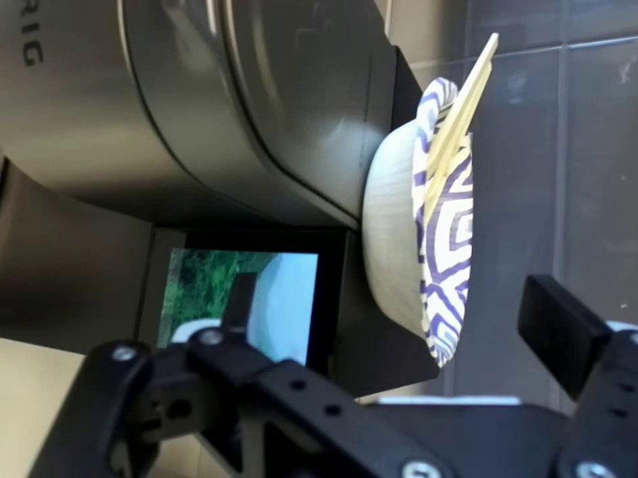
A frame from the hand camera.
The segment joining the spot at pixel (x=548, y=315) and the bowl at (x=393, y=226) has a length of 8.4 centimeters.
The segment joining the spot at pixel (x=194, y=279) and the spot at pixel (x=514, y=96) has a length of 58.4 centimeters.
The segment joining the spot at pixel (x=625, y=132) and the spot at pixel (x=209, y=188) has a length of 62.9 centimeters.
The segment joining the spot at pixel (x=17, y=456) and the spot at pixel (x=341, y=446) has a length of 45.6 centimeters.
